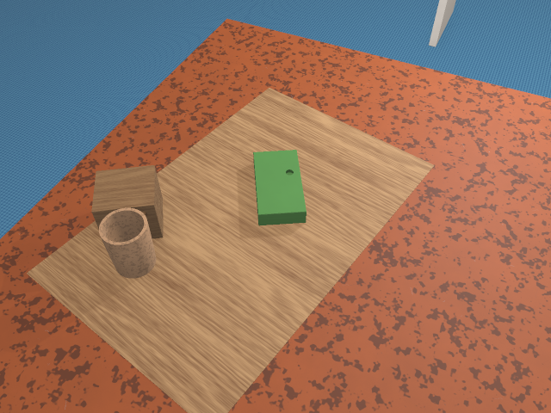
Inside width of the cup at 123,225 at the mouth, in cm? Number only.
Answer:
4.3
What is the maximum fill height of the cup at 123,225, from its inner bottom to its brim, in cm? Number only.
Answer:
6.1
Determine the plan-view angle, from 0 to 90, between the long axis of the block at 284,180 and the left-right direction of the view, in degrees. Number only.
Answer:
85
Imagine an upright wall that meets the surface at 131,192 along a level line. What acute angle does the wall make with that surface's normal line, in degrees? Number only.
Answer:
0
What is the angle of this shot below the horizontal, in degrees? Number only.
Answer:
49
